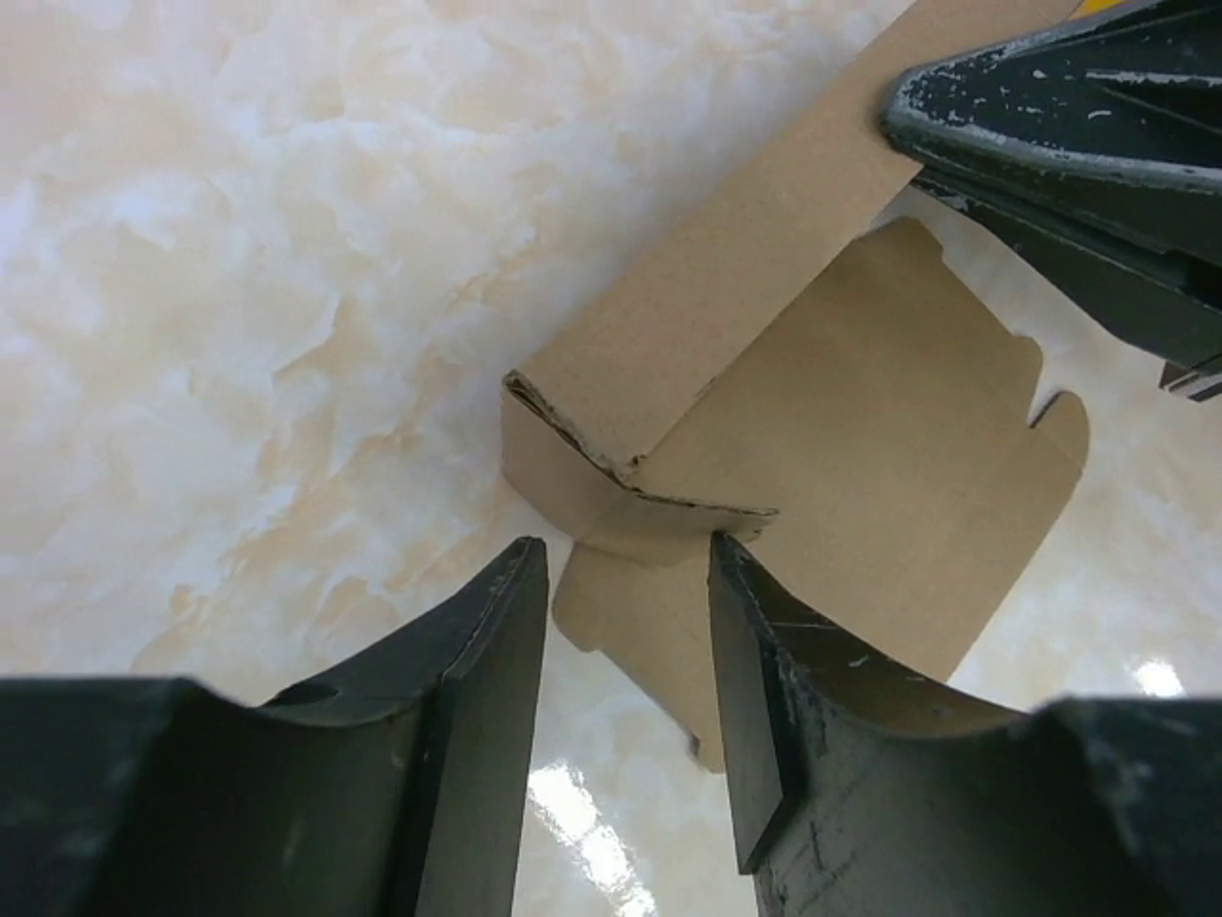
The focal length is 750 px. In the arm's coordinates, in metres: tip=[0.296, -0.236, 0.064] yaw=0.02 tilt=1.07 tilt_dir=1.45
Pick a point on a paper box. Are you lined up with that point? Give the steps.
Paper box: at (821, 423)
Going straight down, the gripper lands at: (582, 565)
Gap right in the picture ≈ 0.071 m
Gap up in the picture ≈ 0.042 m
Picture right, in the arm's axes = (cos(yaw), sin(yaw)) = (cos(0.02), sin(0.02)) = (1.000, 0.020)
Picture up, in the arm's axes = (-sin(yaw), cos(yaw)) = (-0.020, 1.000)
Move = gap right × picture right + gap up × picture up = 0.071 × (1.000, 0.020) + 0.042 × (-0.020, 1.000) = (0.070, 0.043) m
Target = tip + move = (0.296, -0.236) + (0.070, 0.043) = (0.366, -0.193) m
Distance to move = √(0.070² + 0.043²) = 0.082 m
Lined up (within 0.02 m)? 0.082 ≥ 0.02, so no
